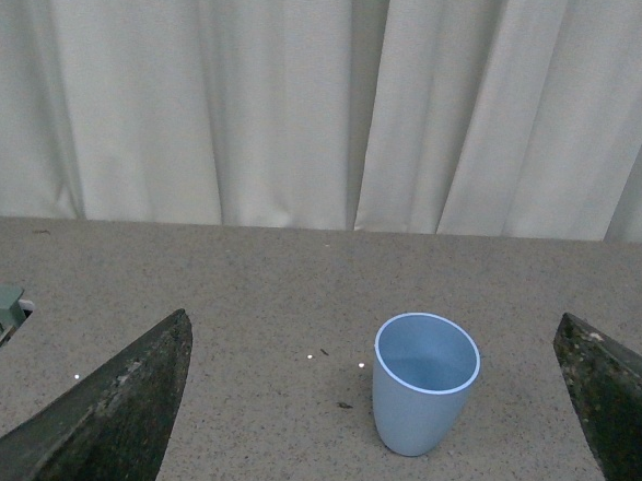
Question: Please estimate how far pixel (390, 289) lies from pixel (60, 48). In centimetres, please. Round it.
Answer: They're about 49 cm apart.

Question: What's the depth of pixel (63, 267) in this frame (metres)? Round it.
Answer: About 0.56 m from the camera.

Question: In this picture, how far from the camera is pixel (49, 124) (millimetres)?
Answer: 596 mm, roughly.

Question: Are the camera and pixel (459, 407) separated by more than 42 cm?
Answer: No.

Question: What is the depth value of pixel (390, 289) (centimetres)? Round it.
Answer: It's roughly 55 cm from the lens.

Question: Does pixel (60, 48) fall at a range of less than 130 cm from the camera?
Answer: Yes.

